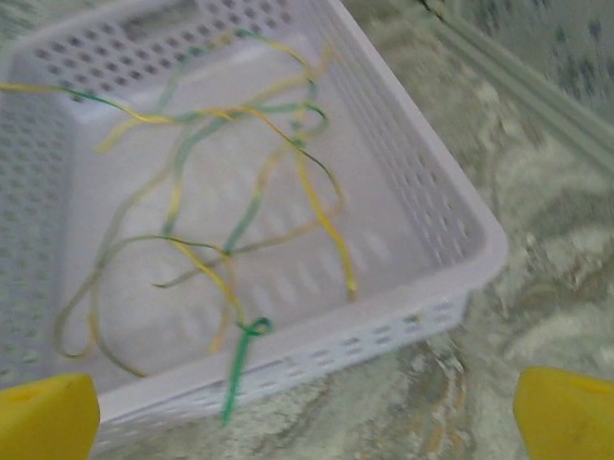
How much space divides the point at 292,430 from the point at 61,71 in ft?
1.088

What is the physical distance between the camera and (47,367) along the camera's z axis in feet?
0.852

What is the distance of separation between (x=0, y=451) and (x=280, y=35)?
14.91 inches

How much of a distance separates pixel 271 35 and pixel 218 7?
0.166 feet

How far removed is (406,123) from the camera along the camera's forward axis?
20.4cm

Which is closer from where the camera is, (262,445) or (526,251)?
(262,445)

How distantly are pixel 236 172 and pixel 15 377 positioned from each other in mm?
192

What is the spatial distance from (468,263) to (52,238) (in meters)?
0.296

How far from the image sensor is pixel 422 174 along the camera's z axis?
0.207 metres

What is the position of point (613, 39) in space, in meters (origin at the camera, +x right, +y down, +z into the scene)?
(0.214, -0.133, 0.297)

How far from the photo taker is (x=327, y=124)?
0.321 metres

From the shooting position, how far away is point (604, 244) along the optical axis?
230mm

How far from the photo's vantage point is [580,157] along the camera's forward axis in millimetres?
263

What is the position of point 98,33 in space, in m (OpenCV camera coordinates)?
(-0.170, -0.160, 0.341)

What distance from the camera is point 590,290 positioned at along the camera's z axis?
0.218 meters

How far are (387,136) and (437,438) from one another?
0.158 m

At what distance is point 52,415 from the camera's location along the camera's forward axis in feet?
0.259

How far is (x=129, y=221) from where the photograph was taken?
0.313 m

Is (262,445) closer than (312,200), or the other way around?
(262,445)

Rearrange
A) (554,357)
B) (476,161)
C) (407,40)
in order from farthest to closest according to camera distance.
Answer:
(407,40) → (476,161) → (554,357)

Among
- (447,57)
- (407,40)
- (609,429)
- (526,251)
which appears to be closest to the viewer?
(609,429)

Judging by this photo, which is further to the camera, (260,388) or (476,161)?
(476,161)

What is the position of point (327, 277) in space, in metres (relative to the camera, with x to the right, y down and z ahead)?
(0.012, 0.028, 0.251)
